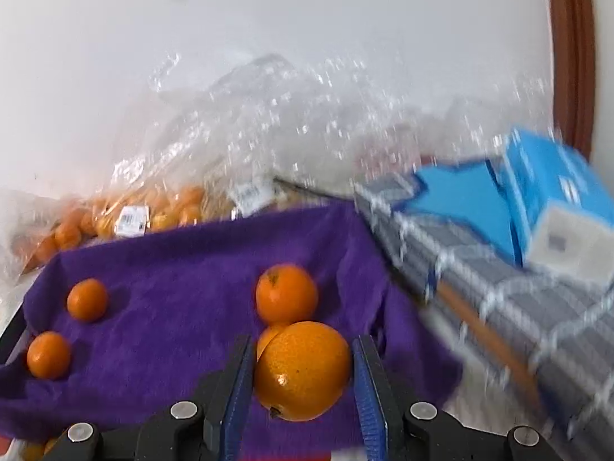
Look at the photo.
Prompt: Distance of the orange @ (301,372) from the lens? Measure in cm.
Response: In this image, the depth of the orange @ (301,372) is roughly 10.3 cm.

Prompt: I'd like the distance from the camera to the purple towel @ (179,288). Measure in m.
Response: The distance from the camera to the purple towel @ (179,288) is 0.297 m.

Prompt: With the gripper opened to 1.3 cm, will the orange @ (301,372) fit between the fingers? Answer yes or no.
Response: no

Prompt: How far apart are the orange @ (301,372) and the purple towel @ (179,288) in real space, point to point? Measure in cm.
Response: A string stretched from the orange @ (301,372) to the purple towel @ (179,288) would measure 22.4 cm.

